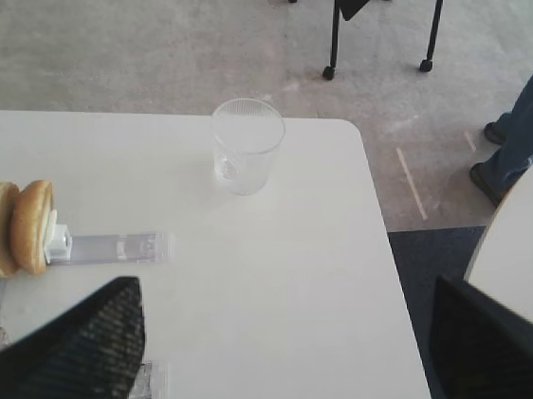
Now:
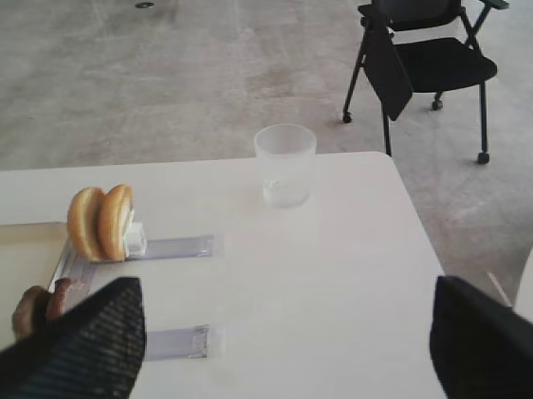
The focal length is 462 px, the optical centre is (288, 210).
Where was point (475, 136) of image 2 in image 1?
[422, 38]
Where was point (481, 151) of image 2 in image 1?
[425, 58]
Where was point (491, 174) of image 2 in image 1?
[430, 85]
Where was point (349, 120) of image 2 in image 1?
[295, 0]
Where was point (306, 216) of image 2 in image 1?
[262, 210]
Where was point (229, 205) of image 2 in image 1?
[171, 187]
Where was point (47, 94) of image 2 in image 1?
out of view
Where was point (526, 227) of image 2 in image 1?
[454, 148]
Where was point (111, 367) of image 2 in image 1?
on the gripper
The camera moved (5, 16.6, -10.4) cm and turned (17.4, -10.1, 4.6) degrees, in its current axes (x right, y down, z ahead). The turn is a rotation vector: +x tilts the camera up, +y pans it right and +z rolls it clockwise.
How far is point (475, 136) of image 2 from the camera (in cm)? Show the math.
Match in image 1: (422, 38)
Lens distortion: small
Corrected for the turn = (422, 38) rotated by (-17.4, 10.1, -4.6) degrees = (495, 167)
Disparity in y = 167 - 136 = 31 px
Pixels from centre = 167 - 210 = -43 px
Depth = (focal length * move down - pixels from centre * move ahead) / disparity = (462 * 16.6 - (-43) * (-10.4)) / 31 = (7669.2 - 447.2) / 31 = 7222 / 31 = 233.0 cm
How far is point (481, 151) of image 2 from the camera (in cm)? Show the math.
Match in image 1: (425, 58)
Lens distortion: small
Corrected for the turn = (425, 58) rotated by (-17.4, 10.1, -4.6) degrees = (502, 185)
Disparity in y = 185 - 151 = 34 px
Pixels from centre = 185 - 210 = -25 px
Depth = (focal length * move down - pixels from centre * move ahead) / disparity = (462 * 16.6 - (-25) * (-10.4)) / 34 = (7669.2 - 260) / 34 = 7409.2 / 34 = 217.9 cm
